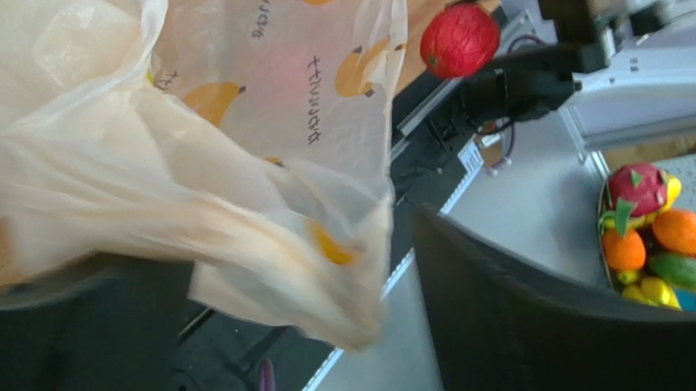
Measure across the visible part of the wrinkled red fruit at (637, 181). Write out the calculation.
Real size ≈ 9.7 cm
Edge pixels: (637, 163), (637, 216)
Size in pixels = 216 − 163 = 53 px
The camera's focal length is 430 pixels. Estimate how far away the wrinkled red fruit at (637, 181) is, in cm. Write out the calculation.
Distance from the camera = focal length × real size / size in pixels = 430 × 9.7 / 53 = 78.7 cm
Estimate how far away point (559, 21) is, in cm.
34.8
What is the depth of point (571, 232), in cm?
74.5
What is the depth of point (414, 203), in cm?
52.7
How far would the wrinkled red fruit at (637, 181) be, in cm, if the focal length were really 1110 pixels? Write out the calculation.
Distance from the camera = focal length × real size / size in pixels = 1110 × 9.7 / 53 = 203.2 cm
